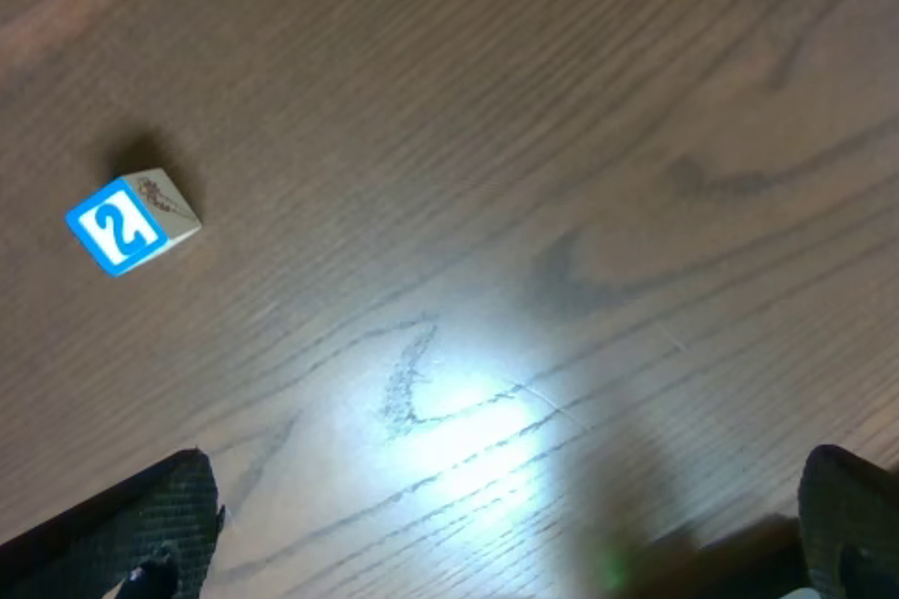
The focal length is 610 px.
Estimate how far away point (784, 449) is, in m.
0.300
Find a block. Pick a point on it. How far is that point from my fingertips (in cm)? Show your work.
Where the fingertips would meet: at (497, 496), depth ≈ 9.5 cm
Block: at (134, 220), depth ≈ 22.9 cm
Forward = object depth − fingertip depth = 22.9 − 9.5 = 13.4 cm
Right of the fingertips ≈ -13.9 cm
Down from the fingertips ≈ -5.6 cm
Distance = √(forward² + right² + down²) = √(13.4² + (-13.9)² + (-5.6)²) = 20.1 cm
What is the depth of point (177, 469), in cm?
8.5
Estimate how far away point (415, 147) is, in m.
0.254
